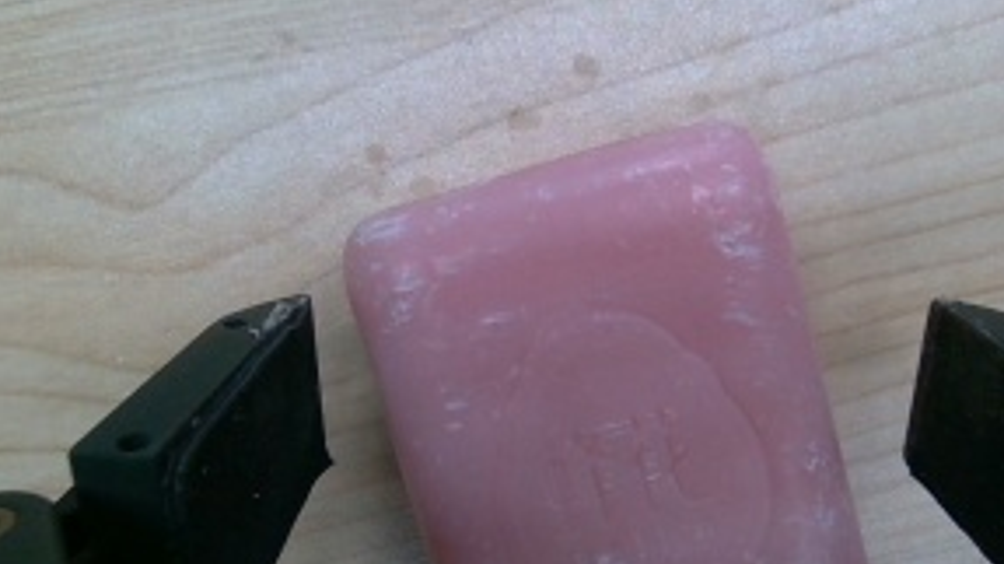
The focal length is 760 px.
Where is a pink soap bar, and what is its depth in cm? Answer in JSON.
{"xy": [620, 450], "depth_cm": 8.7}
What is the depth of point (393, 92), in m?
0.113
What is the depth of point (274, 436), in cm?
8.4
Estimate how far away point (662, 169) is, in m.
0.085
